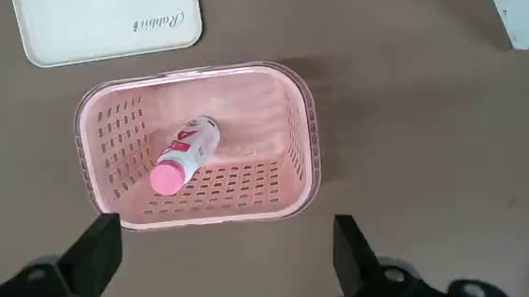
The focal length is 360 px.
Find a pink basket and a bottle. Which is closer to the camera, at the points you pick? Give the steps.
Pink basket: pixel (260, 176), depth ≈ 55.9 cm
Bottle: pixel (194, 143), depth ≈ 48.6 cm
Compare the depths: 48.6 < 55.9
Closer: bottle
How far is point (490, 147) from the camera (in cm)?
58.8
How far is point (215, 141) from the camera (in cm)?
57.5
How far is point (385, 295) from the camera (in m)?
0.09
